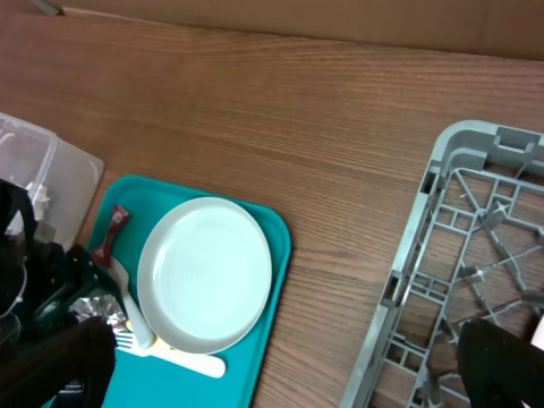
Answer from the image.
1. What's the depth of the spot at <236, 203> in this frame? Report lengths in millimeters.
459 millimeters
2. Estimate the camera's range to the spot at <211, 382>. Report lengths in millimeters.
428 millimeters
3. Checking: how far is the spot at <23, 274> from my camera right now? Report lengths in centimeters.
35.7 centimeters
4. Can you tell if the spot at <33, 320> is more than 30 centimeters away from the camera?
yes
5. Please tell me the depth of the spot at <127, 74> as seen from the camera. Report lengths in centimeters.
60.5 centimeters
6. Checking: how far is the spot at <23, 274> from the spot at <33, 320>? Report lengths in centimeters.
5.3 centimeters
